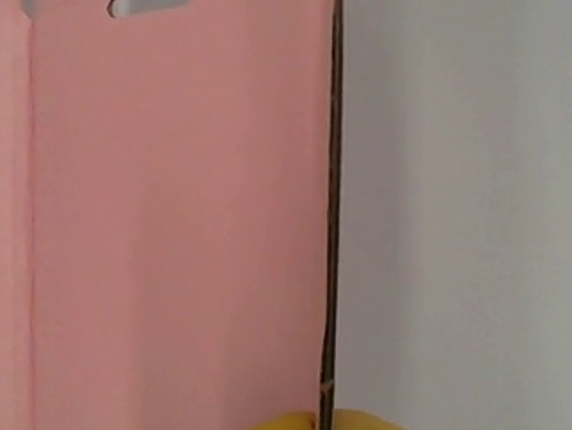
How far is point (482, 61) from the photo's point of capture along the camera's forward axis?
0.304 m

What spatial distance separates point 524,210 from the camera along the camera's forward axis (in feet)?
1.020

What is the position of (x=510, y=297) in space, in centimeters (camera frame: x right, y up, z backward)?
(9.9, -3.6, -30.5)

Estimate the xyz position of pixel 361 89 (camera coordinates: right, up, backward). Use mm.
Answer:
(30, 50, -276)

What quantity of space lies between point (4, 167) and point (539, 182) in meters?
0.233

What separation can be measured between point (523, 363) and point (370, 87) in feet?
0.459

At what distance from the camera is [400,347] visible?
0.280 m

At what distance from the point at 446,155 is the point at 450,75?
35mm

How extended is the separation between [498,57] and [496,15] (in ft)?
0.065

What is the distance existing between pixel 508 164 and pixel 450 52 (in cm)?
5.7

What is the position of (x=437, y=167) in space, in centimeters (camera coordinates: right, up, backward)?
(6.4, 2.0, -29.1)

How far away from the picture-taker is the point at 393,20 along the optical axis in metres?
0.285

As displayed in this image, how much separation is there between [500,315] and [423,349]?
4.3 centimetres

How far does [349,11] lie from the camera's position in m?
0.274

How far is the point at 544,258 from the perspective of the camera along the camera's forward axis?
0.314 m

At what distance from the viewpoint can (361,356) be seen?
0.892 ft

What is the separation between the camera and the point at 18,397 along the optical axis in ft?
0.595

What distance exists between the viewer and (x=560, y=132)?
32.2 cm
